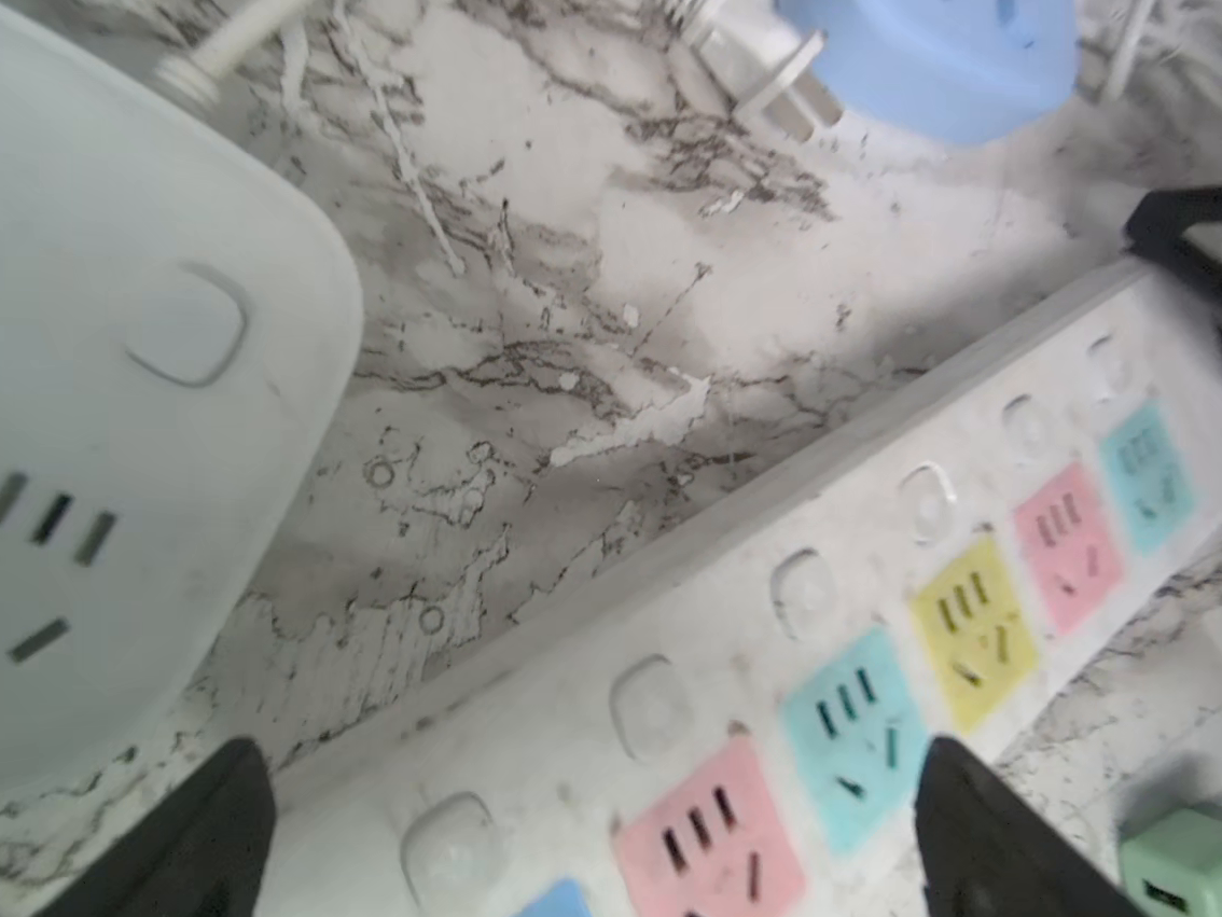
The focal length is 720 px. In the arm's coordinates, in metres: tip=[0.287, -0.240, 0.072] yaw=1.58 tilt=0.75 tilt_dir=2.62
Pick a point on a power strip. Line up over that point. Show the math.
Power strip: at (624, 811)
Where the gripper would land: (512, 717)
Gap right in the image ≈ 0.020 m
Gap up in the image ≈ -0.016 m
Image right, in the arm's axes = (cos(yaw), sin(yaw)) = (cos(1.58), sin(1.58)) = (-0.009, 1.000)
Image up, in the arm's axes = (-sin(yaw), cos(yaw)) = (-1.000, -0.009)
Move = gap right * image right + gap up * image up = 0.020 * (-0.009, 1.000) + (-0.016) * (-1.000, -0.009) = (0.016, 0.020) m
Goal = tip + move = (0.287, -0.240) + (0.016, 0.020) = (0.303, -0.220) m
Distance to move = sqrt(0.016^2 + 0.020^2) = 0.026 m
Already lined up (within 0.02 m)? 0.026 >= 0.02, so no
